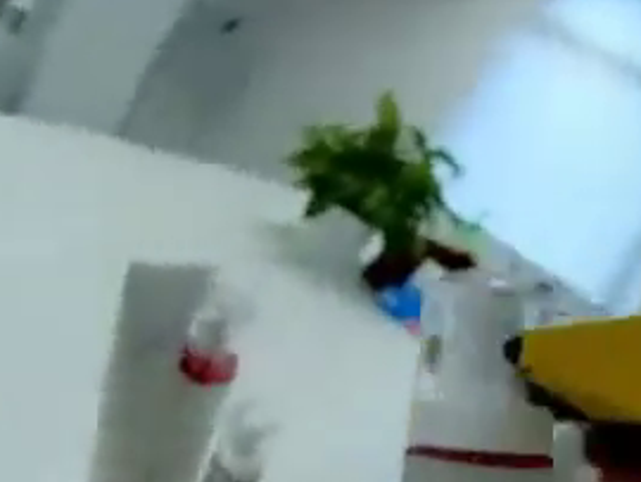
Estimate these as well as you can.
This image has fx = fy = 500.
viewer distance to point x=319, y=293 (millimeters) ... 908
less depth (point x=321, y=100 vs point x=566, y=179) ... point x=566, y=179
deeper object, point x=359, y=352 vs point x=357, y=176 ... point x=357, y=176
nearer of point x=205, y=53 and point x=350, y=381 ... point x=350, y=381
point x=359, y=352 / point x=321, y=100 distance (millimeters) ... 2169
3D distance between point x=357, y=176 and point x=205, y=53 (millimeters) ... 2563
